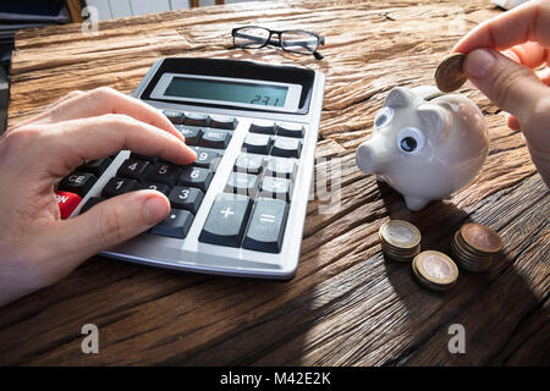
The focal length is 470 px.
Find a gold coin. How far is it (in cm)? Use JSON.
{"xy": [480, 237], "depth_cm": 27.7}
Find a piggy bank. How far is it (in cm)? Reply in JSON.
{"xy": [425, 144], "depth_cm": 27.1}
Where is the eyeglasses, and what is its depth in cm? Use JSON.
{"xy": [282, 39], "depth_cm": 54.0}
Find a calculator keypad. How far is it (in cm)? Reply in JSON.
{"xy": [191, 183], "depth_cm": 29.3}
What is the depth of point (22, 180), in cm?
25.5
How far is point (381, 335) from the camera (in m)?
0.244
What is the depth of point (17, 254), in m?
0.241
